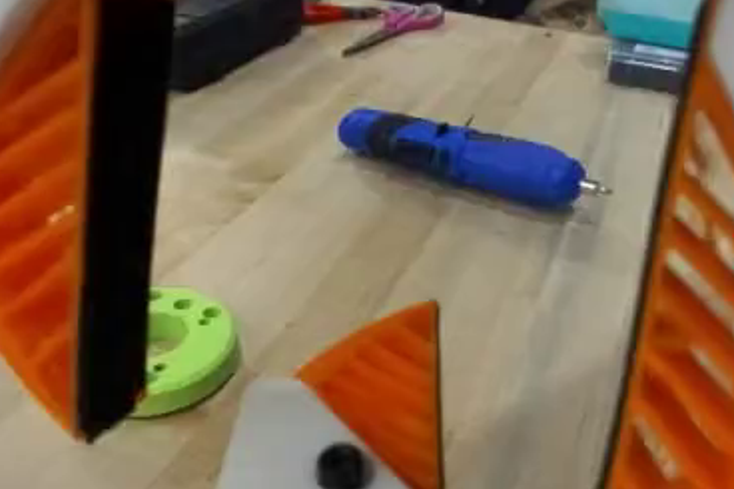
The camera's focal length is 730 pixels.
Q: Please, the length of the screwdriver near (517, 170)?
a) 13 centimeters
b) 7 centimeters
c) 23 centimeters
A: c) 23 centimeters
Q: Looking at the picture, what's the actual width of the screwdriver near (517, 170)?
a) 7 centimeters
b) 4 centimeters
A: b) 4 centimeters
Q: So how far away from us is the screwdriver near (517, 170) in this picture?
a) 112 centimeters
b) 27 centimeters
c) 55 centimeters
d) 13 centimeters
A: c) 55 centimeters
Q: Checking: how far is the small dark screw near (346, 472) from my camera right now?
a) 19 centimeters
b) 6 centimeters
c) 10 centimeters
d) 35 centimeters
A: c) 10 centimeters
